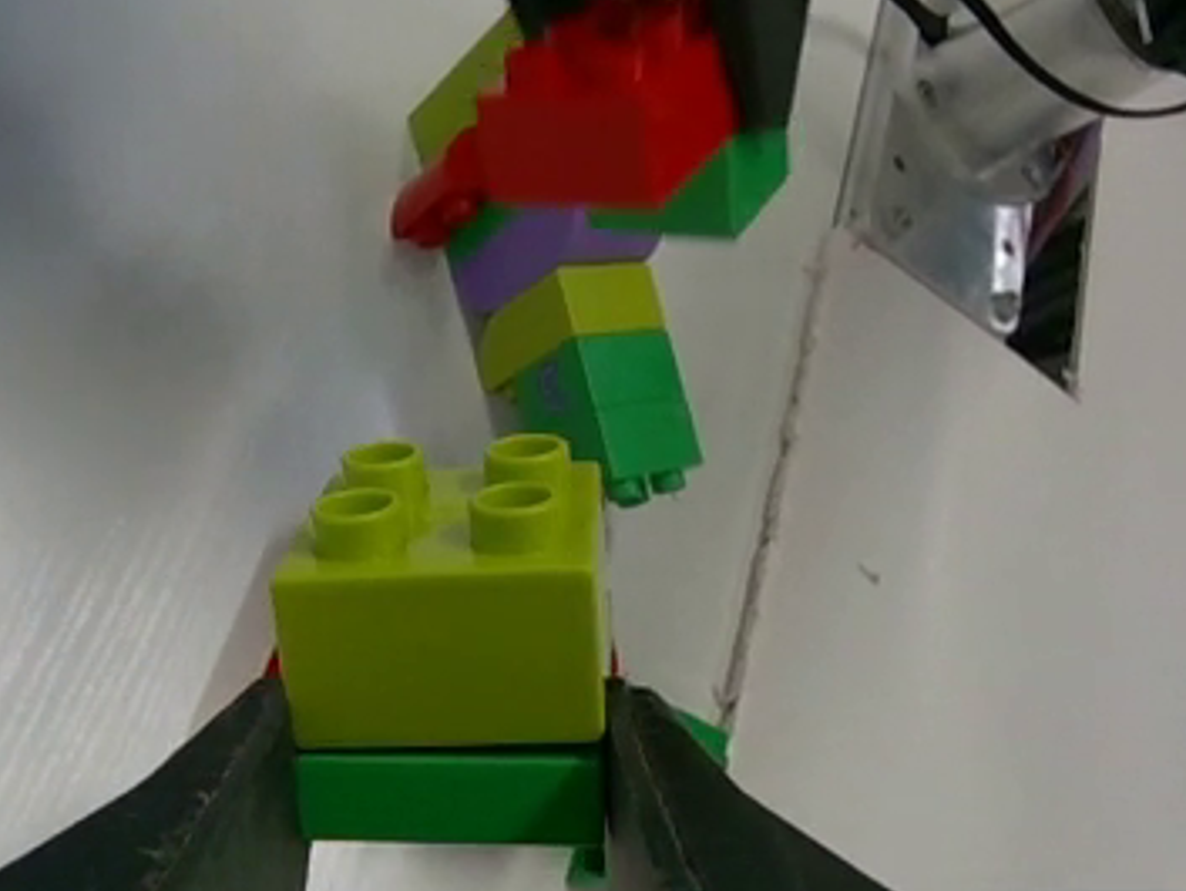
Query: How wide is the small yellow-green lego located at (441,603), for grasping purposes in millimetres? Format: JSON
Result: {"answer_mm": 32}
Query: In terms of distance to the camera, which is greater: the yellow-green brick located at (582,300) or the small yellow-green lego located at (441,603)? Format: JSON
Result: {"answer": "yellow-green brick"}
